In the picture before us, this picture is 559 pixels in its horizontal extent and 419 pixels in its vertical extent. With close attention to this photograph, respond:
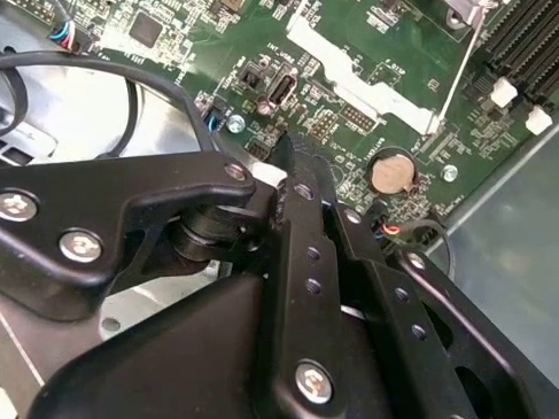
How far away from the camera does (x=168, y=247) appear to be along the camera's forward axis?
10.8 cm

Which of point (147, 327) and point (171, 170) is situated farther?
point (171, 170)

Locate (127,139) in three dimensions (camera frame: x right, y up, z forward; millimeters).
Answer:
(-70, 32, 207)

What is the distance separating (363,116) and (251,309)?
5.46 inches

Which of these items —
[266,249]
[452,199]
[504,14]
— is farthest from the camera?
[452,199]

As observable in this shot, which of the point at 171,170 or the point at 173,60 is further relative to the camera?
the point at 173,60

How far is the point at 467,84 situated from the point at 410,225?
6.5 centimetres

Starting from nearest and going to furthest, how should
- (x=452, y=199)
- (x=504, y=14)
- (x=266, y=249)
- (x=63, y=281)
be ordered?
(x=63, y=281)
(x=266, y=249)
(x=504, y=14)
(x=452, y=199)

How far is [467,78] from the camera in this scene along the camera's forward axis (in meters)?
0.190

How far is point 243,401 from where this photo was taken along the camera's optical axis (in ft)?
0.208

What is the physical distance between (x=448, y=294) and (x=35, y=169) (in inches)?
3.75

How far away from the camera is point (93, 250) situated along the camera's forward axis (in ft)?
0.227

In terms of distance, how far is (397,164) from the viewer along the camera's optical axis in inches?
8.05

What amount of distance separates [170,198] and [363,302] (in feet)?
0.152

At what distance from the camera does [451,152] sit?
208 millimetres

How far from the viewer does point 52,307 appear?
6.5 centimetres

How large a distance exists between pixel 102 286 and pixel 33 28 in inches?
6.77

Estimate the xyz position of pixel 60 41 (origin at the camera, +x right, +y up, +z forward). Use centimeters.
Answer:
(-8.2, 6.3, 16.5)

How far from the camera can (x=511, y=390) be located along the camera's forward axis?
0.094 metres

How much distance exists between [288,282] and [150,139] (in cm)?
15.9

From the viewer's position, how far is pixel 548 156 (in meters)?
0.193

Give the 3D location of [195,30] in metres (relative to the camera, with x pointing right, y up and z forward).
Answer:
(-0.034, 0.072, 0.180)
